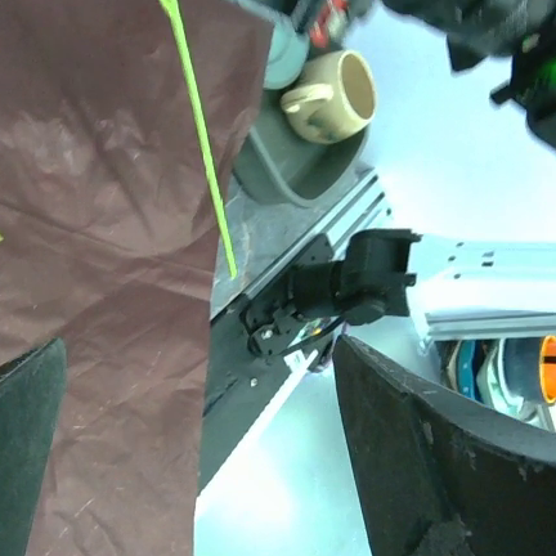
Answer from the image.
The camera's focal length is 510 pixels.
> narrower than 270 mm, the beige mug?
yes
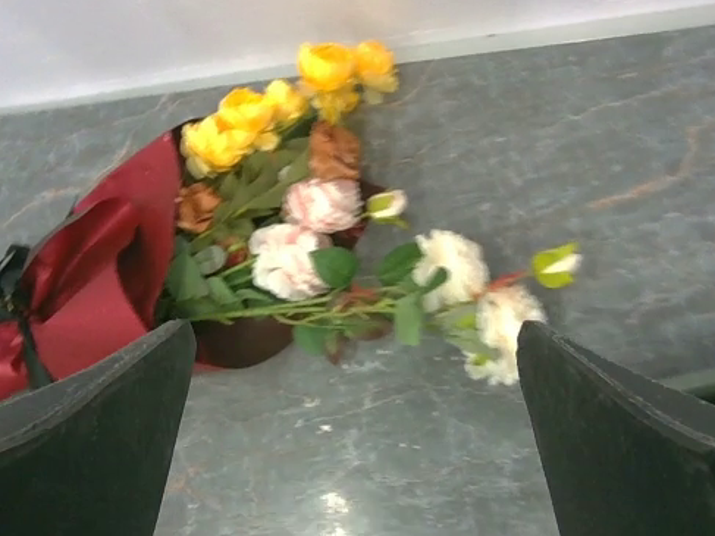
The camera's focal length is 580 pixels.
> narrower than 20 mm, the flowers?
no
